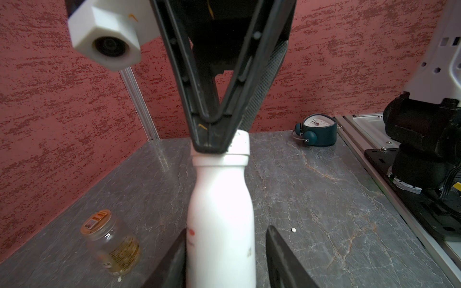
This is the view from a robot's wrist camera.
Question: If the image is read out row by row starting from the top, is the teal clock reached after the small white bottle at (221,264)?
[A] no [B] yes
Answer: A

Question: From the camera's point of view, which way should the gripper move to reach the teal clock, right or left?
[A] right [B] left
Answer: A

Question: If the teal clock and the small white bottle at (221,264) traded places, would the teal clock then be on the left or right of the small white bottle at (221,264) in the photo?
[A] left [B] right
Answer: A

Question: Cutting a taut straight cable from the camera to each object, which object, the small white bottle at (221,264) or the teal clock, gets the longer cable?
[A] the small white bottle [B] the teal clock
Answer: B

Question: If you swept your eyes down from the top edge of the picture, which of the teal clock or the small white bottle at (221,264) would you come to first?
[A] the teal clock [B] the small white bottle
Answer: A

